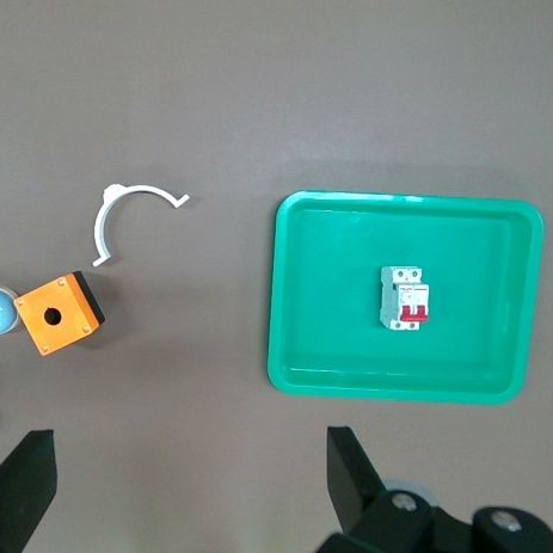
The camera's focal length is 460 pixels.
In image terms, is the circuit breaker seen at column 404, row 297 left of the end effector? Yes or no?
No
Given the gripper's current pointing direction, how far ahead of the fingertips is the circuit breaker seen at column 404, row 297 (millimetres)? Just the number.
375
